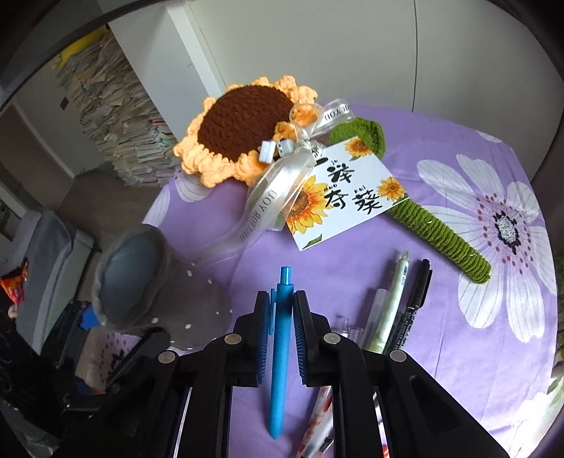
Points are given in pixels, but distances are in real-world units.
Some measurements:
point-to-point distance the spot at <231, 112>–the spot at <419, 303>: 267 mm
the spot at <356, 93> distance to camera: 433 mm
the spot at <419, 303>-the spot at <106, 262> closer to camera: the spot at <106, 262>
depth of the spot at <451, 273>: 149 mm
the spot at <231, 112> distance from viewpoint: 216 mm
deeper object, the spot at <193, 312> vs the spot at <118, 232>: the spot at <118, 232>
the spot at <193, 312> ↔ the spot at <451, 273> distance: 210 mm
